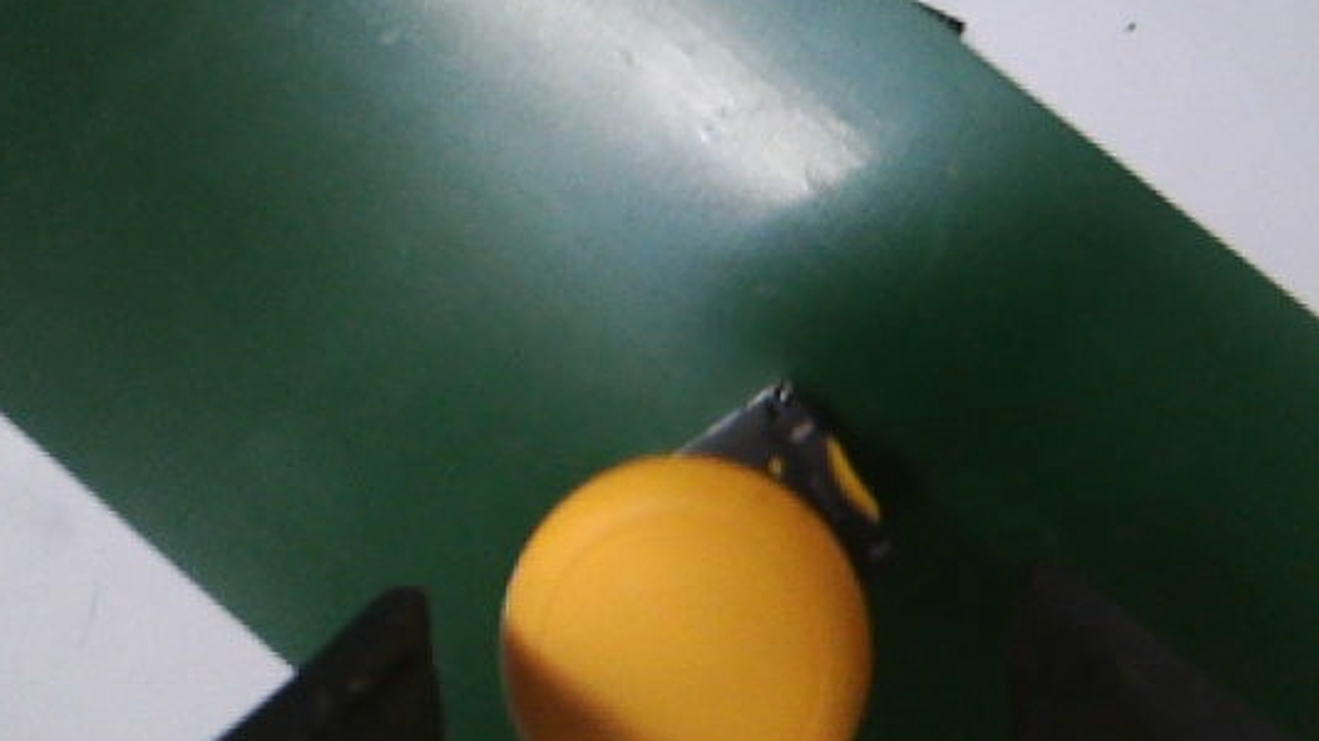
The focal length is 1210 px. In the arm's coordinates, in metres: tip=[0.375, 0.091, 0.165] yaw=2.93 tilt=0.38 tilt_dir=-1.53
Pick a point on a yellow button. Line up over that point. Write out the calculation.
Yellow button: pixel (685, 621)
Where the gripper would land: (737, 670)
Error right in the picture ~ -0.004 m
Error up in the picture ~ 0.006 m
Picture right, in the arm's axes = (cos(yaw), sin(yaw)) = (cos(2.93), sin(2.93)) = (-0.978, 0.210)
Picture up, in the arm's axes = (-sin(yaw), cos(yaw)) = (-0.210, -0.978)
Move = error right * picture right + error up * picture up = -0.004 * (-0.978, 0.210) + 0.006 * (-0.210, -0.978) = (0.003, -0.007) m
Goal = tip + move = (0.375, 0.091) + (0.003, -0.007) = (0.378, 0.084) m
Length of the move = sqrt(0.003**2 + (-0.007)**2) = 0.008 m
Lined up before moving (within 0.02 m)? 0.008 < 0.02, so yes
